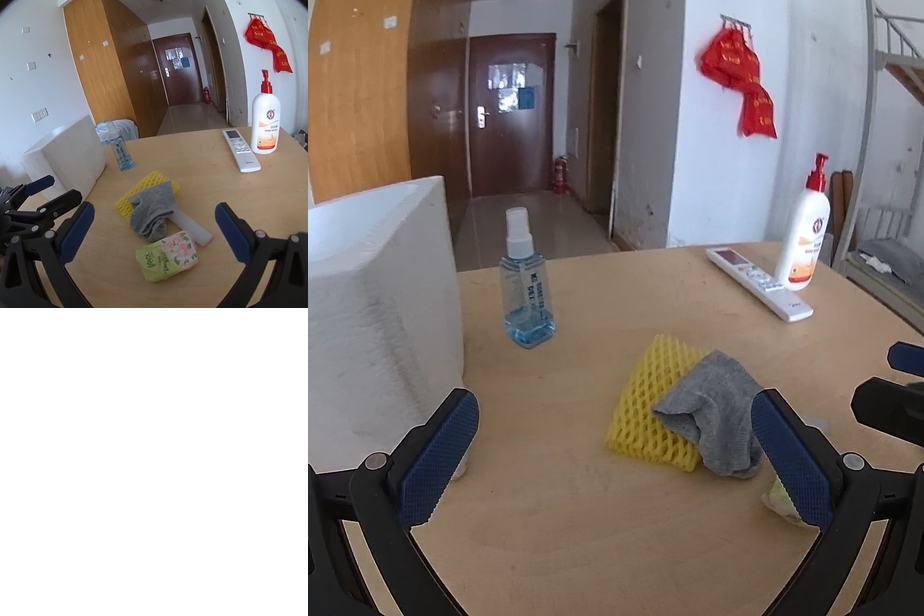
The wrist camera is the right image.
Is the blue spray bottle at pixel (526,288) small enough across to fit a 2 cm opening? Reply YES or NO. NO
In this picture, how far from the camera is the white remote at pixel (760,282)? 39.0 cm
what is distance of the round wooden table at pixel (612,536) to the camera 15.6 cm
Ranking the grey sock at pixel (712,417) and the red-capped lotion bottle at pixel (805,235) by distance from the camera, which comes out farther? the red-capped lotion bottle
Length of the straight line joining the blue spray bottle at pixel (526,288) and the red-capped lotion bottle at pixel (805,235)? 34.6 cm
